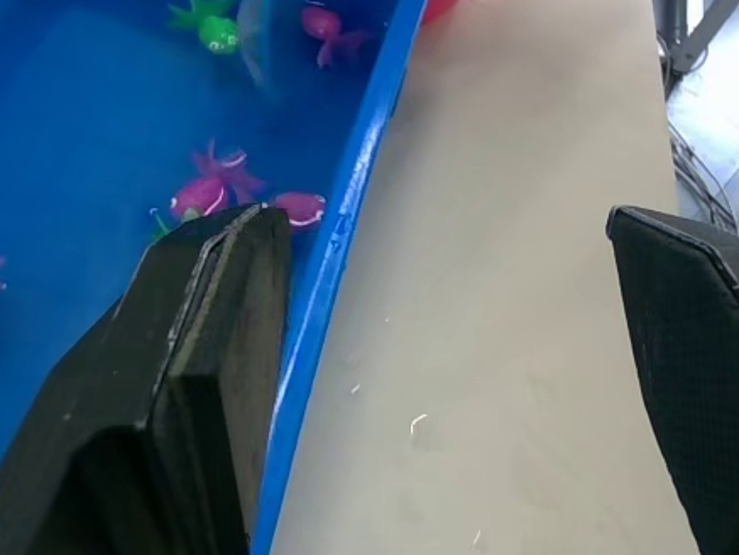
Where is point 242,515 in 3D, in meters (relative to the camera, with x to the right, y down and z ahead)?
(-0.012, 0.023, 0.067)

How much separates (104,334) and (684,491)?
0.208ft

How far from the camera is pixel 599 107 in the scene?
375 millimetres

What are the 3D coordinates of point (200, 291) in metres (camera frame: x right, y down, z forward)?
(-0.016, 0.001, 0.066)

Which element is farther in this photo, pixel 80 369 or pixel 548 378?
pixel 548 378

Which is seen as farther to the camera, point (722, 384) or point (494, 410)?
point (494, 410)

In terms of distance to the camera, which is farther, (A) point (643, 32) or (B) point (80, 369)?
(A) point (643, 32)

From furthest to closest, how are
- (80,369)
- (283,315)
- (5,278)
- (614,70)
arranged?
(614,70) → (5,278) → (283,315) → (80,369)

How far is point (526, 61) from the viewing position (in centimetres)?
38.1

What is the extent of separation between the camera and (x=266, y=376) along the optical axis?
0.253 ft

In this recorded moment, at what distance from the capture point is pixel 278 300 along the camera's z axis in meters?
0.086

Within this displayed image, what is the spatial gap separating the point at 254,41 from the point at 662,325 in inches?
9.73

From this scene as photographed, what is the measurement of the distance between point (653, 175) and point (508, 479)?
20.0 cm

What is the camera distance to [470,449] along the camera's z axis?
0.843 feet

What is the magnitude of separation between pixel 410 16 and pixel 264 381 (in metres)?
0.215

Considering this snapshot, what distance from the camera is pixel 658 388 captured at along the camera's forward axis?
0.079m

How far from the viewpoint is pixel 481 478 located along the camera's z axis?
0.825 feet

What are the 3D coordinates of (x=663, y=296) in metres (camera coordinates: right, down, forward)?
(0.035, 0.002, 0.077)

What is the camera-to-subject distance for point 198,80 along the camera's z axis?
29.1cm

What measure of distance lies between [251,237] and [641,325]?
5.0 cm

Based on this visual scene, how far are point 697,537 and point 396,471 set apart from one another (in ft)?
0.608

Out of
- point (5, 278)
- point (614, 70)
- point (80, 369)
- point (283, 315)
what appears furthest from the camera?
point (614, 70)

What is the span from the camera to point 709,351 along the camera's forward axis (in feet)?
0.217
